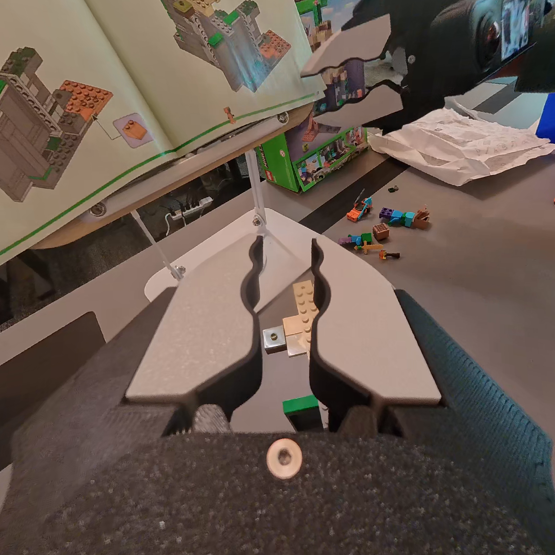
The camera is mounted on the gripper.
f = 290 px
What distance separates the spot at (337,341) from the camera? ~7.6 centimetres
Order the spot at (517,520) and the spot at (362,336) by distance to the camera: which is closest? the spot at (517,520)
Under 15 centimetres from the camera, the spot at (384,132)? no
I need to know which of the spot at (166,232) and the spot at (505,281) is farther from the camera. the spot at (166,232)
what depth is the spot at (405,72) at ~25.8 centimetres
